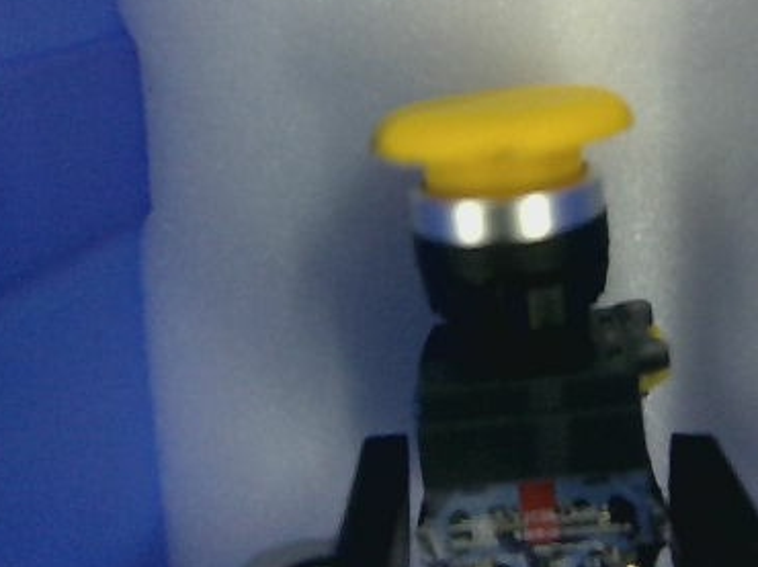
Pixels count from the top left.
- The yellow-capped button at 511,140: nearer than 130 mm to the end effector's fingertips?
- yes
